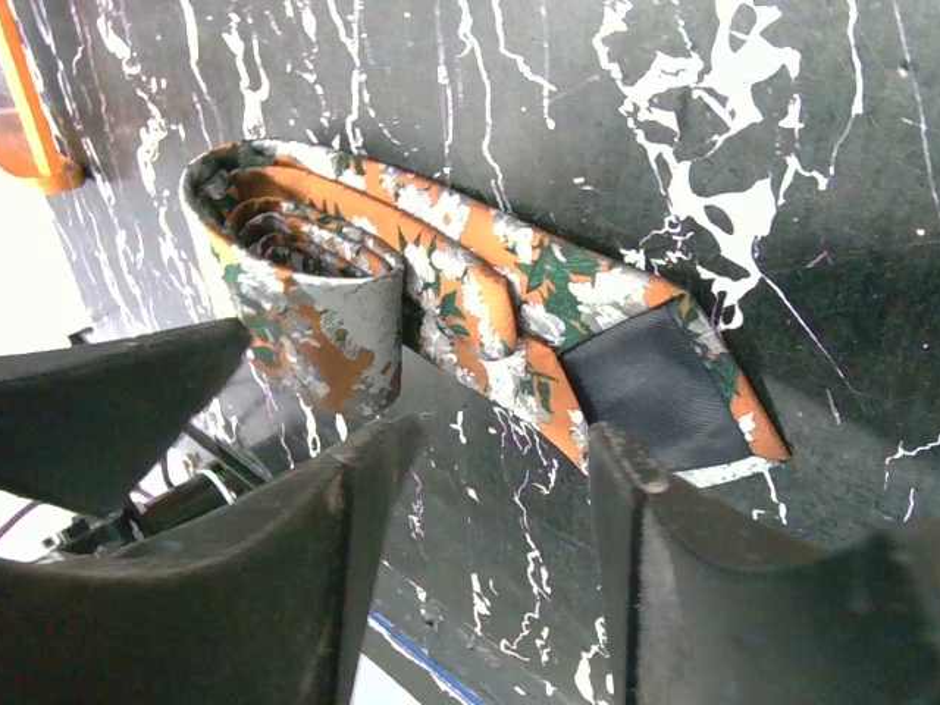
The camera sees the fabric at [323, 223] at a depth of 9.8in.
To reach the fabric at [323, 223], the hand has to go left.
